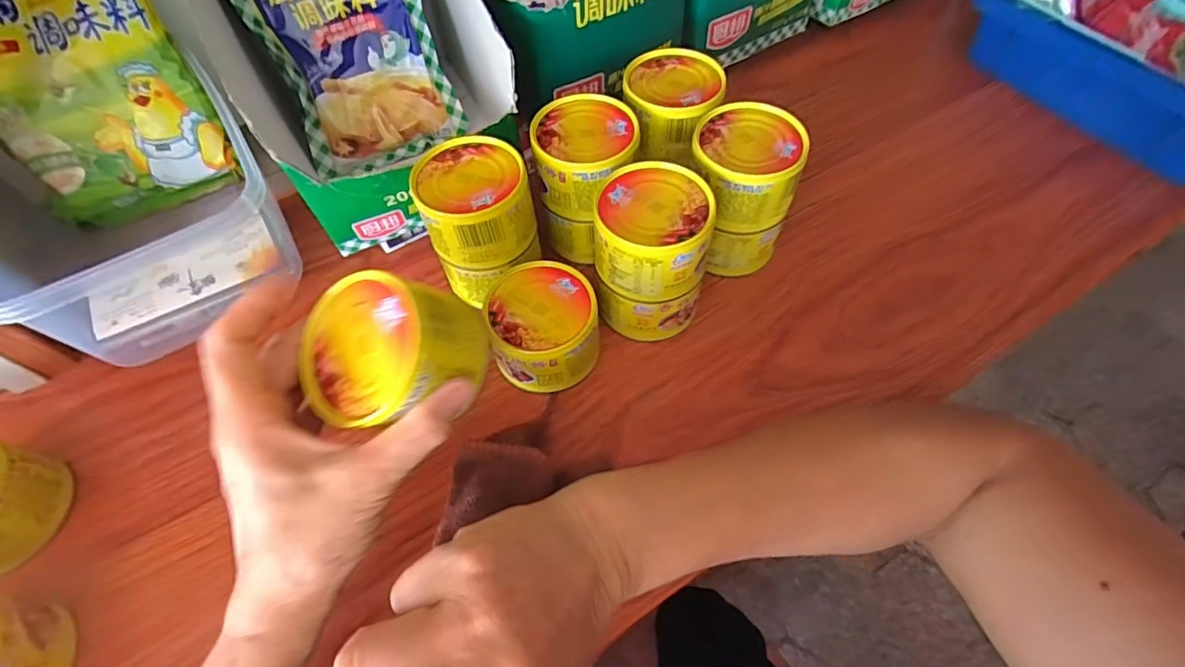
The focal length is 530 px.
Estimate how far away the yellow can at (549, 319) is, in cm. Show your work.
Endpoints: (542, 260), (542, 393)
Physical size ≈ 8.9 cm
Size in the image = 393 - 260 = 133 px
Depth = focal length * physical size / size in the image = 530 * 8.9 / 133 = 35.5 cm
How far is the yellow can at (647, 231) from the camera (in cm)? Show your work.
Endpoints: (654, 161), (654, 302)
Physical size ≈ 8.8 cm
Size in the image = 302 - 161 = 141 px
Depth = focal length * physical size / size in the image = 530 * 8.8 / 141 = 33.1 cm
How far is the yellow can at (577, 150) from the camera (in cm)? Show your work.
Endpoints: (585, 93), (585, 222)
Physical size ≈ 8.9 cm
Size in the image = 222 - 93 = 129 px
Depth = focal length * physical size / size in the image = 530 * 8.9 / 129 = 36.6 cm
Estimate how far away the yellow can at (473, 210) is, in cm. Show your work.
Endpoints: (472, 135), (472, 268)
Physical size ≈ 8.8 cm
Size in the image = 268 - 135 = 133 px
Depth = focal length * physical size / size in the image = 530 * 8.8 / 133 = 35.1 cm
